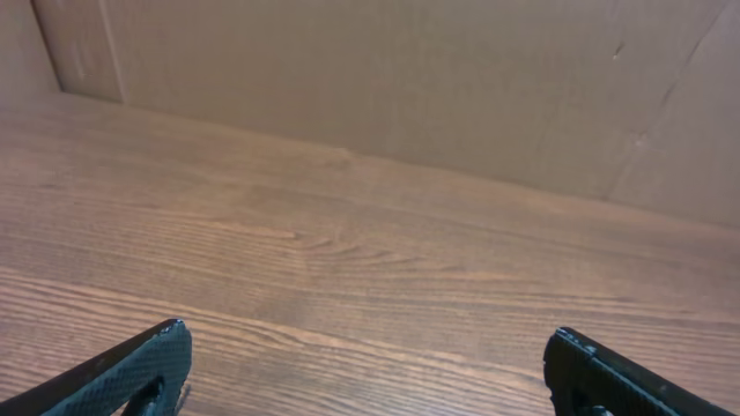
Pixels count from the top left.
distance camera to pixel x=415, y=156 = 0.608 m
distance camera to pixel x=222, y=141 = 0.561 m
distance camera to pixel x=493, y=156 = 0.597 m
distance camera to pixel x=95, y=135 = 0.510 m
